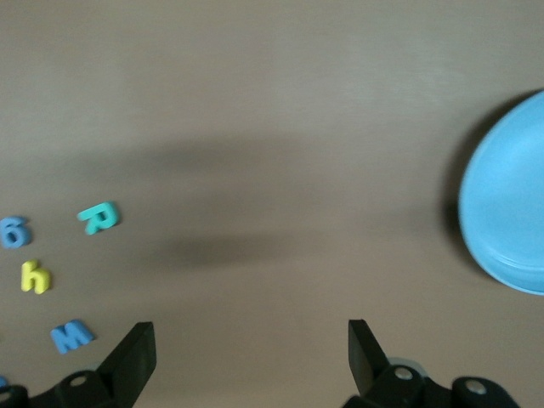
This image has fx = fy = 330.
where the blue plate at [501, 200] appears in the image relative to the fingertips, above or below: Above.
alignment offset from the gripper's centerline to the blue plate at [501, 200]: Right by 23.1 cm, up by 4.7 cm.
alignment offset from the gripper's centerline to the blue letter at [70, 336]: Left by 21.4 cm, down by 10.9 cm.
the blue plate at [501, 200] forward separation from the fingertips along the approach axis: 15.3 cm.
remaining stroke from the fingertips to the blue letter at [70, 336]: 19.0 cm.
